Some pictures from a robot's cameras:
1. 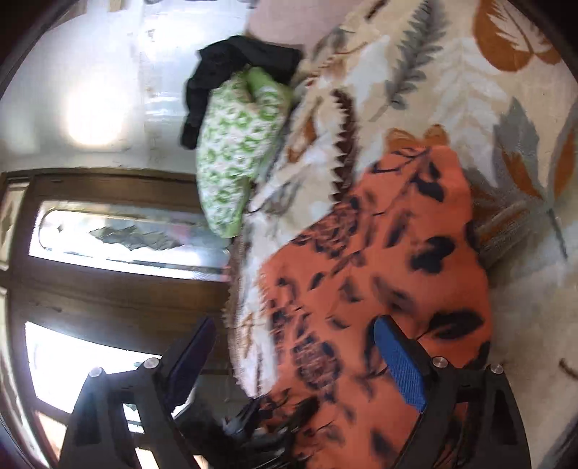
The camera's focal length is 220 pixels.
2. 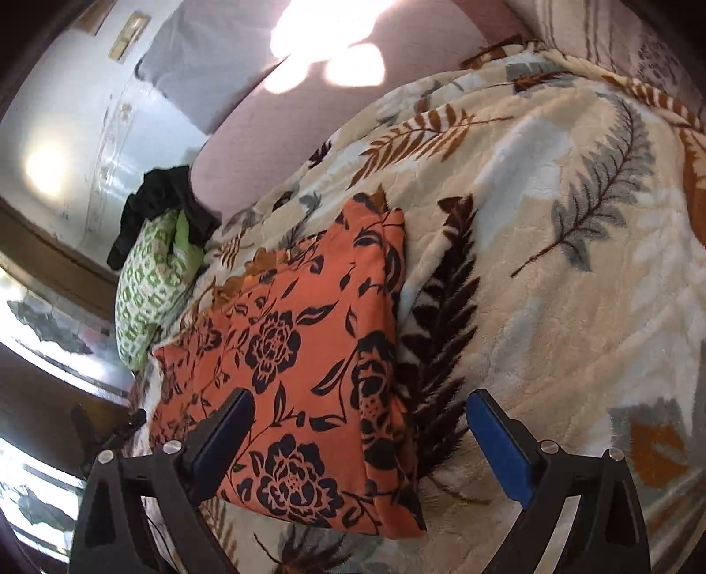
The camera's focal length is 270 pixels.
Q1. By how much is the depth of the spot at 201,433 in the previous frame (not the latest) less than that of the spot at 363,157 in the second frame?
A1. 15.7 cm

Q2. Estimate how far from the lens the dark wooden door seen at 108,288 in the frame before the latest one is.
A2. 81.8 cm

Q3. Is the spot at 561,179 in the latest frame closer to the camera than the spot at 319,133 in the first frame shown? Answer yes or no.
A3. Yes

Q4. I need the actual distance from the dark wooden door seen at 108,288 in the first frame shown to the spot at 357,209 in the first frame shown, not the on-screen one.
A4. 119.4 cm

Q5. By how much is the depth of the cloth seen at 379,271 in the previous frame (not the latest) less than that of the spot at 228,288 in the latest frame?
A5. 24.5 cm

